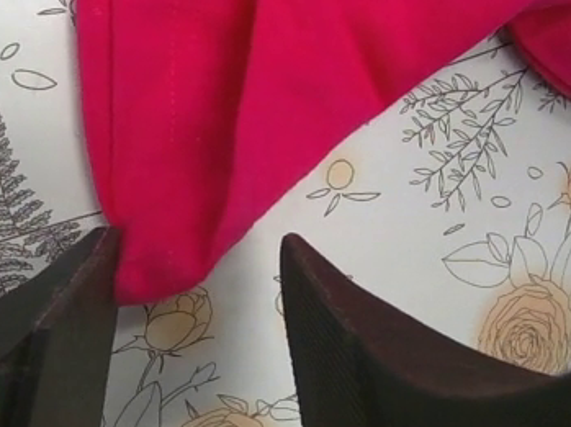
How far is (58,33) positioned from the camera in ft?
0.455

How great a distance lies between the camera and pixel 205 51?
0.150m

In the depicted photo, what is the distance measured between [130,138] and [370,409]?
0.091 m

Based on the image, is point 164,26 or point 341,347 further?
point 164,26

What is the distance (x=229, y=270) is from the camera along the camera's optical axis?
166 millimetres

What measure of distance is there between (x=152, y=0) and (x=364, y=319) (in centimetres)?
9.0

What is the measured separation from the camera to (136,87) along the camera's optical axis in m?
0.144

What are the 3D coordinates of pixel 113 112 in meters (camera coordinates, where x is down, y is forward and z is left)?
(-0.023, 0.143, 0.039)

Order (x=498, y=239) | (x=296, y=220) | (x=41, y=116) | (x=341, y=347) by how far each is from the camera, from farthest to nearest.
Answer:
(x=498, y=239) > (x=296, y=220) > (x=41, y=116) > (x=341, y=347)

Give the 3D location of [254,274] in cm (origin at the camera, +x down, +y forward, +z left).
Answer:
(1.6, 16.9, 0.8)

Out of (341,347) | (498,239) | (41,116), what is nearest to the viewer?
(341,347)

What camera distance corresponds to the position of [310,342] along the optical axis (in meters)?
0.114

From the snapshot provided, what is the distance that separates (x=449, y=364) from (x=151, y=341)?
0.096m

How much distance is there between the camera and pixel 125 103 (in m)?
0.143

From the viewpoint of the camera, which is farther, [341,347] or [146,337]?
[146,337]

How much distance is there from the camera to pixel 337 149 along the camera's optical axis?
0.577 feet

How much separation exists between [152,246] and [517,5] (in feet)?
0.365

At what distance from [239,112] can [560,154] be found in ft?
0.373

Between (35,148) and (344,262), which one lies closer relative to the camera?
(35,148)

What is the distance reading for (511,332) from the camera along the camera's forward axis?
0.696 ft

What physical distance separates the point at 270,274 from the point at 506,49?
0.322 ft

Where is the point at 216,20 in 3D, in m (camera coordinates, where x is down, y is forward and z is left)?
(-0.046, 0.150, 0.016)

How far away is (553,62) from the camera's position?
0.629 ft
